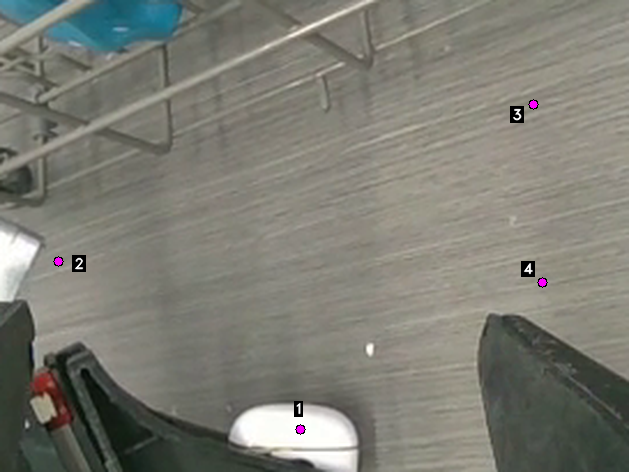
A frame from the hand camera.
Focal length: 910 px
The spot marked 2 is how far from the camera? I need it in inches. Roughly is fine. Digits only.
20
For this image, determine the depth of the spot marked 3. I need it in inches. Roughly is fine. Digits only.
14
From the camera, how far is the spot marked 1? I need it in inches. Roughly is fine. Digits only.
14
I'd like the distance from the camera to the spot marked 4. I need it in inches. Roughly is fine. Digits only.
14
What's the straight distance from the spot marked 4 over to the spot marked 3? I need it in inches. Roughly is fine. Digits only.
3
